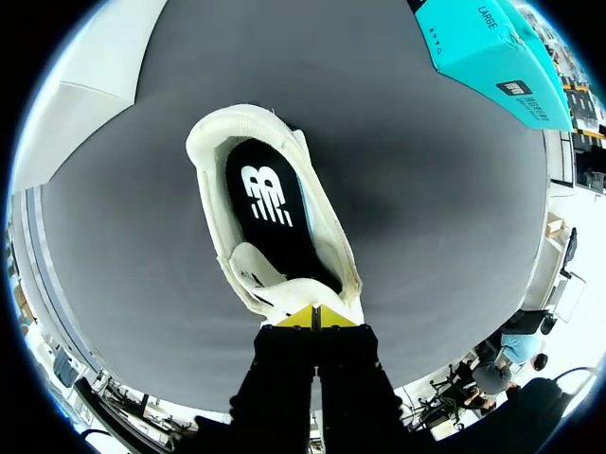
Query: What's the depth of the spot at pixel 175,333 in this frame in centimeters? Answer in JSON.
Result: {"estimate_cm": 22.4}
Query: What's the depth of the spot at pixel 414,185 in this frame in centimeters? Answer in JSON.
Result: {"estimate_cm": 21.5}
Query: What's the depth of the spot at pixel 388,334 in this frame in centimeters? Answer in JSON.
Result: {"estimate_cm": 28.5}
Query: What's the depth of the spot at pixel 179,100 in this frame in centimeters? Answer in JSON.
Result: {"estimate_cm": 14.2}
